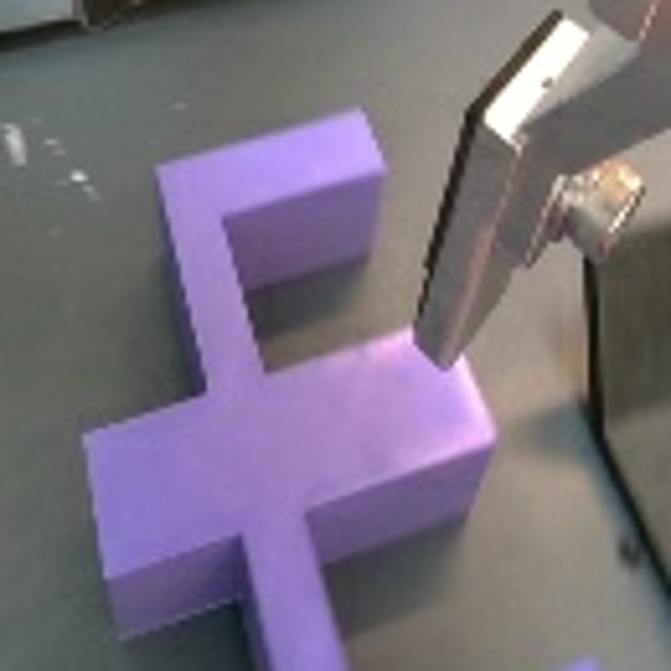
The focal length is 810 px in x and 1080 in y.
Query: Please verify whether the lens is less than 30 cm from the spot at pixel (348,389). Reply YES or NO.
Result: YES
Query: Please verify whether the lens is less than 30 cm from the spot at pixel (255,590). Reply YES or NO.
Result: YES
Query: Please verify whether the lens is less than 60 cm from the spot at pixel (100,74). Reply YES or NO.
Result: YES
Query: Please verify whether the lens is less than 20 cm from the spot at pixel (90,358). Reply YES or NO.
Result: NO
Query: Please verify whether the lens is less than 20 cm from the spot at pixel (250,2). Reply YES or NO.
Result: NO
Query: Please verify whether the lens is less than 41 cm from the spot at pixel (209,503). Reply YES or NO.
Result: YES
